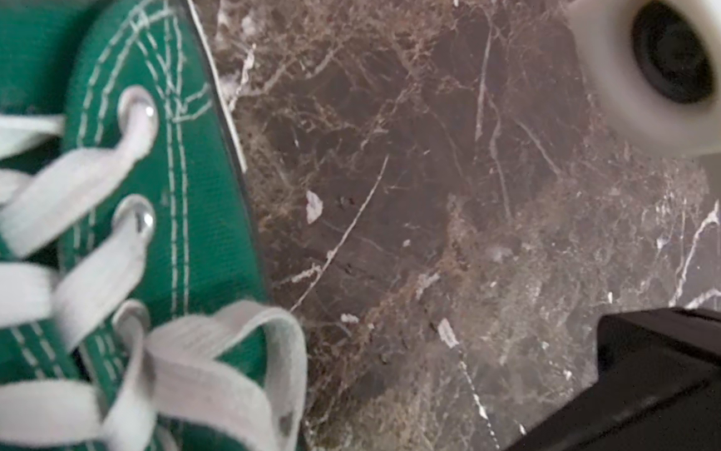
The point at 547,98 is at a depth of 25.9 cm.
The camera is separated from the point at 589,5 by 10.3 cm.
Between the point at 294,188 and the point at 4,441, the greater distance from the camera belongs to the point at 294,188.
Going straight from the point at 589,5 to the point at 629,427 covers 6.8 cm.
